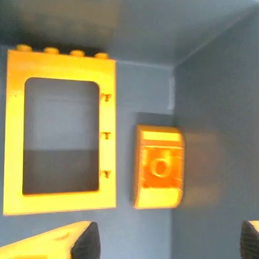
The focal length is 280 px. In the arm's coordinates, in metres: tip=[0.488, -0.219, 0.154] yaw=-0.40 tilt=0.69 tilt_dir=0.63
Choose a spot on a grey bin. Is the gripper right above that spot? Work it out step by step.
Grey bin: at (222, 135)
Going straight down, the gripper lands at: (112, 201)
Error right in the picture ≈ 0.054 m
Error up in the picture ≈ 0.040 m
Picture right, in the arm's axes = (cos(yaw), sin(yaw)) = (cos(-0.40), sin(-0.40)) = (0.921, -0.389)
Picture up, in the arm's axes = (-sin(yaw), cos(yaw)) = (0.389, 0.921)
Move = error right × picture right + error up × picture up = 0.054 × (0.921, -0.389) + 0.040 × (0.389, 0.921) = (0.065, 0.016) m
New position = tip + move = (0.488, -0.219) + (0.065, 0.016) = (0.553, -0.203) m
Length of the move = √(0.065² + 0.016²) = 0.067 m
Lined up (within 0.02 m)? 0.067 ≥ 0.02, so no
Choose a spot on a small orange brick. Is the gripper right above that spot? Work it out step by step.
Small orange brick: at (157, 167)
Going straight down, the gripper lands at: (112, 201)
Error right in the picture ≈ 0.034 m
Error up in the picture ≈ 0.022 m
Picture right, in the arm's axes = (cos(yaw), sin(yaw)) = (cos(-0.40), sin(-0.40)) = (0.921, -0.389)
Picture up, in the arm's axes = (-sin(yaw), cos(yaw)) = (0.389, 0.921)
Move = error right × picture right + error up × picture up = 0.034 × (0.921, -0.389) + 0.022 × (0.389, 0.921) = (0.040, 0.007) m
New position = tip + move = (0.488, -0.219) + (0.040, 0.007) = (0.528, -0.212) m
Length of the move = √(0.040² + 0.007²) = 0.041 m
Lined up (within 0.02 m)? 0.041 ≥ 0.02, so no
